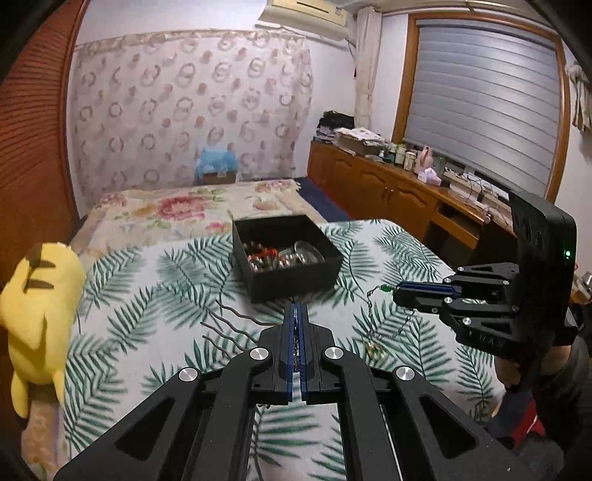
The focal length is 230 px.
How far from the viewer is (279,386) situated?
0.217ft

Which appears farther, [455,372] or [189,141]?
[189,141]

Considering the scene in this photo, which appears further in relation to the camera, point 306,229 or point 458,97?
point 458,97

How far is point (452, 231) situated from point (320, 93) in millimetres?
1846

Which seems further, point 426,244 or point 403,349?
point 426,244

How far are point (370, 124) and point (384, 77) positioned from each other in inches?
21.52

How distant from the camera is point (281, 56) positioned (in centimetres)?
154.6

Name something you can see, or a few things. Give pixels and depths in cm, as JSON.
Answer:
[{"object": "wavy hairpin", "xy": [229, 325], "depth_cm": 25.5}]

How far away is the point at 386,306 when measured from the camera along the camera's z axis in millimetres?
312

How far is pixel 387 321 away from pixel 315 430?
181 millimetres

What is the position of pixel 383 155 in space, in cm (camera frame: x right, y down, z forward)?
(75.5, -83.1, 173.5)

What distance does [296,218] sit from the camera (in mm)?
385

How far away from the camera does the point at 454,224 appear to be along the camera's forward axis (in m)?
1.102

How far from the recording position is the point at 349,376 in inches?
2.59

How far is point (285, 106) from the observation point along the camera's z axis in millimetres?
1868

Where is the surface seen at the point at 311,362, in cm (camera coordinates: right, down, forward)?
(0.6, 4.1, 7.7)

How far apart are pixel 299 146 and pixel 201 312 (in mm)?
2284

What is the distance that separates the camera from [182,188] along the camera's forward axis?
49.98 inches
